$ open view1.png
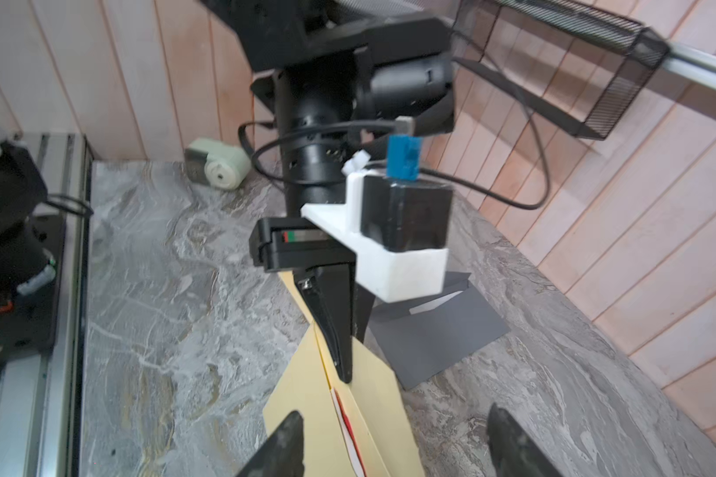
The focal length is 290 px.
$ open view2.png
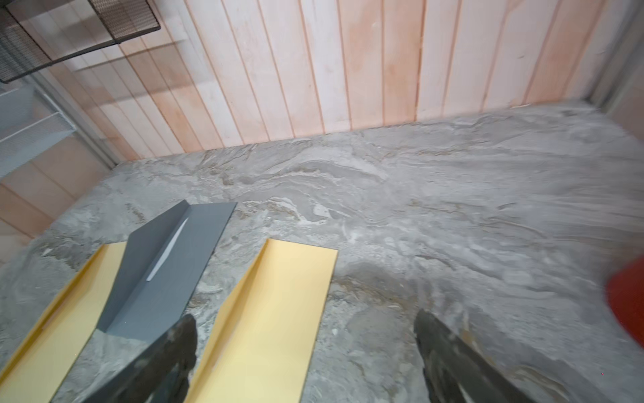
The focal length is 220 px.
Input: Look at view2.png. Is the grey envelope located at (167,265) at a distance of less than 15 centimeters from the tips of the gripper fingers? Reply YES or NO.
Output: NO
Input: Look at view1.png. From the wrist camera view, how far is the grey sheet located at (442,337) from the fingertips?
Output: 35.4 centimeters
